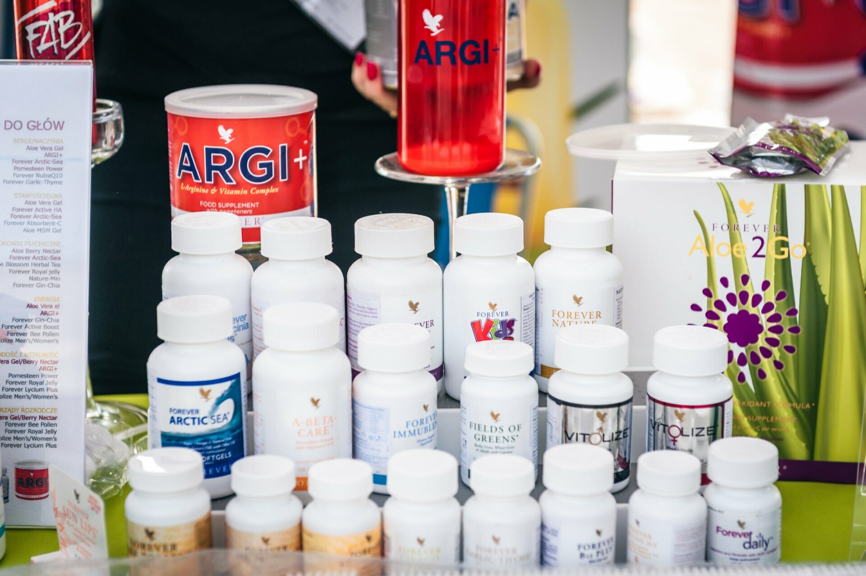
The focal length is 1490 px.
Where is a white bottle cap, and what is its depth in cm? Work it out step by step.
Location: (394, 236)
Opposite edges: (355, 237), (433, 235)
Size in the image = √((433 - 355)² + (237 - 235)²) = 78 px
Real size ≈ 5.4 cm
Distance from the camera = focal length × real size / size in the image = 1490 × 5.4 / 78 = 103.2 cm
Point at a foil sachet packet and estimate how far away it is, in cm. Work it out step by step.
Location: (782, 145)
Opposite edges: (709, 151), (846, 142)
Size in the image = √((846 - 709)² + (151 - 142)²) = 137 px
Real size ≈ 10.2 cm
Distance from the camera = focal length × real size / size in the image = 1490 × 10.2 / 137 = 110.9 cm
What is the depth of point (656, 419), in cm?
99.4
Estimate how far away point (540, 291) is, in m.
1.060
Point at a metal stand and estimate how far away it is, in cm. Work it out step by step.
Location: (461, 183)
Opposite edges: (379, 174), (537, 171)
Size in the image = √((537 - 379)² + (174 - 171)²) = 158 px
Real size ≈ 11.4 cm
Distance from the camera = focal length × real size / size in the image = 1490 × 11.4 / 158 = 107.5 cm
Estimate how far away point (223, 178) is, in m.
1.068
